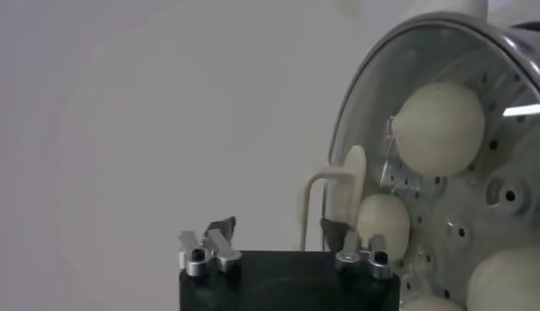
the cover seen at x=371, y=93 to the baozi seen at x=439, y=127 straight line (cm) = 8
depth to pixel x=406, y=224 (cm) = 29
the baozi seen at x=439, y=127 camera range (cm) = 22
estimated depth of the cover seen at x=371, y=93 (cm) = 28
pixel x=150, y=274 camera range (cm) = 57
pixel x=510, y=113 depth value (cm) = 19
pixel x=525, y=232 depth (from camera) (cm) = 18
